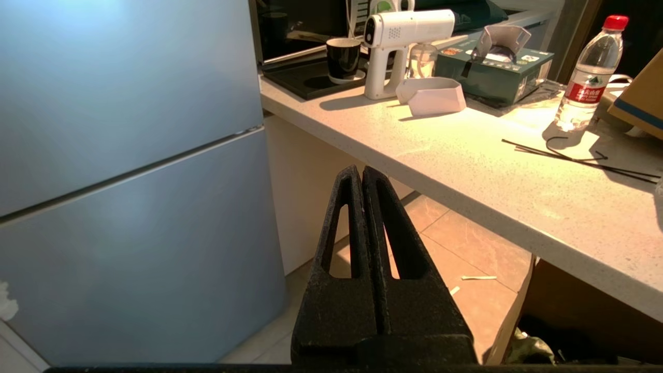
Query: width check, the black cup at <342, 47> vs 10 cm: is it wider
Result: no
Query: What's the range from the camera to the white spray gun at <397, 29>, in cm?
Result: 75.1 cm
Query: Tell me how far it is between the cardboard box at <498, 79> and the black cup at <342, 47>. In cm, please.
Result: 38.4 cm
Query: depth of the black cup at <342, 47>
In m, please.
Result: 0.858 m
